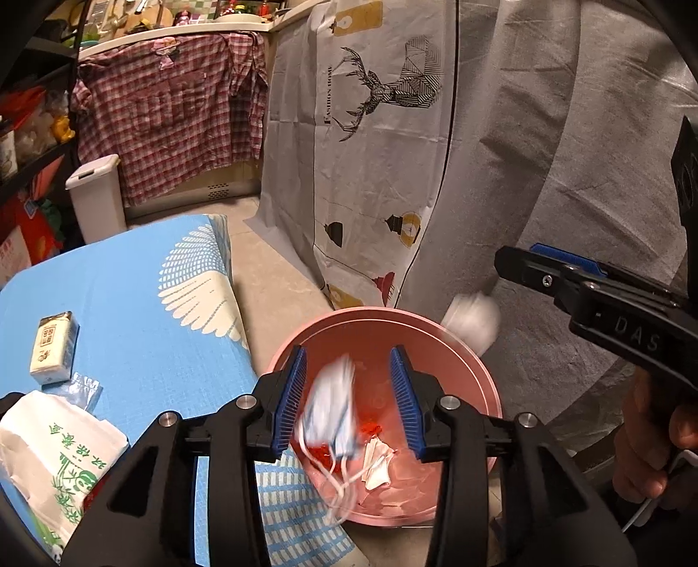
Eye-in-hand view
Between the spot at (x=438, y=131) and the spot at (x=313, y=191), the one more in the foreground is the spot at (x=438, y=131).
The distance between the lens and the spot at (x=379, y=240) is 50cm.
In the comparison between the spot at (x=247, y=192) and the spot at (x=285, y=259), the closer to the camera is the spot at (x=285, y=259).
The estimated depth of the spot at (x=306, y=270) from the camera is 81cm.
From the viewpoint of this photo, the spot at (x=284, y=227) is 89cm away.
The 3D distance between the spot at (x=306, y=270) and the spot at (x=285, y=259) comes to 9cm.
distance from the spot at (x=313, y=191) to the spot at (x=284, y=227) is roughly 30cm
